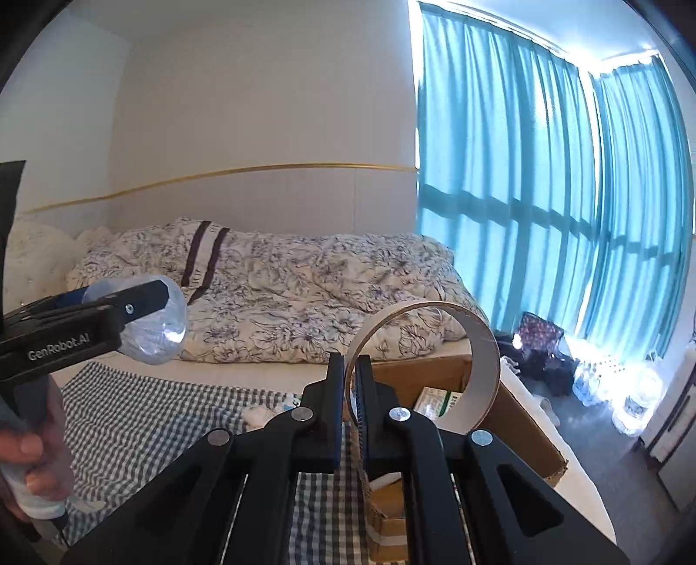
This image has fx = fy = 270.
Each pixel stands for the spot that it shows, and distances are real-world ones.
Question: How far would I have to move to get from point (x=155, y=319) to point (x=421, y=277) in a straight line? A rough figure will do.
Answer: 79 cm

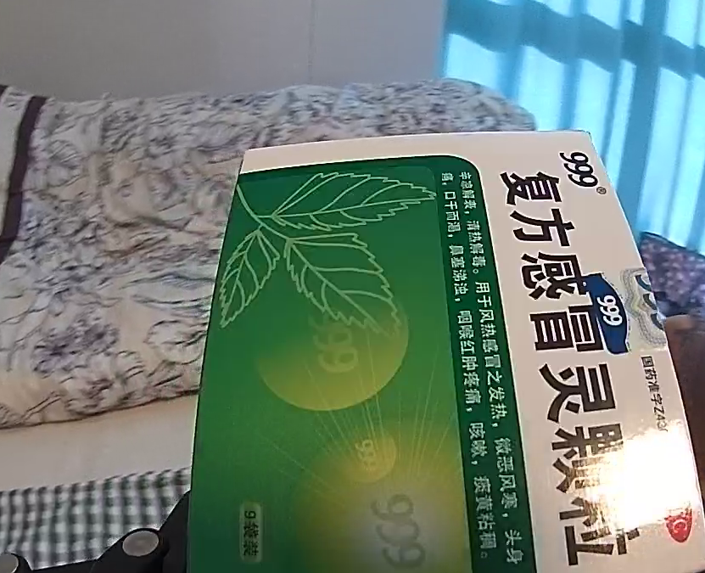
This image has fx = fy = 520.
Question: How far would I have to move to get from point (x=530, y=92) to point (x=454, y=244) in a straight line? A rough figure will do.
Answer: 154 cm

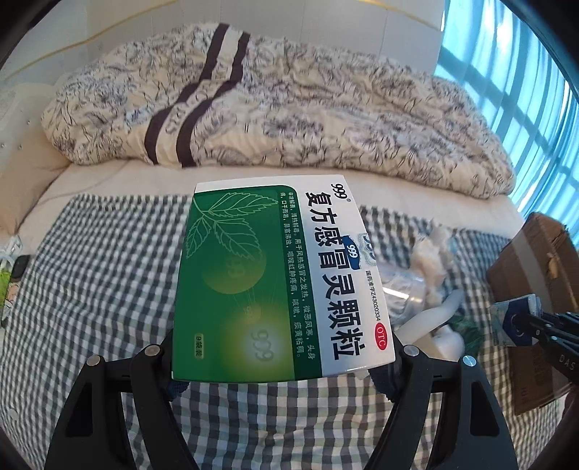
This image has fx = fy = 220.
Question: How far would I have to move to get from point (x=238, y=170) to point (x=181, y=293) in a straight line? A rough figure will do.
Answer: 37 cm

